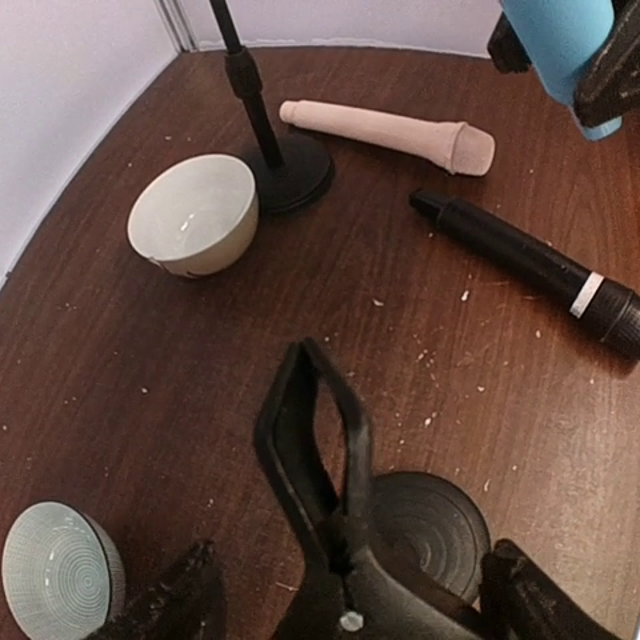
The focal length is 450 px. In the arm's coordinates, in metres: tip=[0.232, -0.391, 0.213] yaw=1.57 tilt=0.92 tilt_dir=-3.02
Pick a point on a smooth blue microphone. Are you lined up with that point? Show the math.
Smooth blue microphone: pixel (559, 32)
Going straight down, the gripper lands at: (352, 566)
Gap right in the image ≈ 0.067 m
Gap up in the image ≈ 0.124 m
Image right, in the arm's axes = (cos(yaw), sin(yaw)) = (cos(1.57), sin(1.57)) = (0.001, 1.000)
Image up, in the arm's axes = (-sin(yaw), cos(yaw)) = (-1.000, 0.001)
Move = gap right · image right + gap up · image up = 0.067 · (0.001, 1.000) + 0.124 · (-1.000, 0.001) = (-0.124, 0.067) m
Goal = tip + move = (0.232, -0.391) + (-0.124, 0.067) = (0.108, -0.324) m
Distance to move = √((-0.124)² + 0.067²) = 0.141 m
Lined up (within 0.02 m)? 0.141 ≥ 0.02, so no
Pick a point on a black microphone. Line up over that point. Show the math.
Black microphone: pixel (610, 310)
Going straight down, the gripper lands at: (352, 566)
Gap right in the image ≈ 0.158 m
Gap up in the image ≈ 0.151 m
Image right, in the arm's axes = (cos(yaw), sin(yaw)) = (cos(1.57), sin(1.57)) = (0.001, 1.000)
Image up, in the arm's axes = (-sin(yaw), cos(yaw)) = (-1.000, 0.001)
Move = gap right · image right + gap up · image up = 0.158 · (0.001, 1.000) + 0.151 · (-1.000, 0.001) = (-0.151, 0.158) m
Goal = tip + move = (0.232, -0.391) + (-0.151, 0.158) = (0.081, -0.233) m
Distance to move = √((-0.151)² + 0.158²) = 0.219 m
Lined up to begin with (within 0.02 m)? 0.219 ≥ 0.02, so no
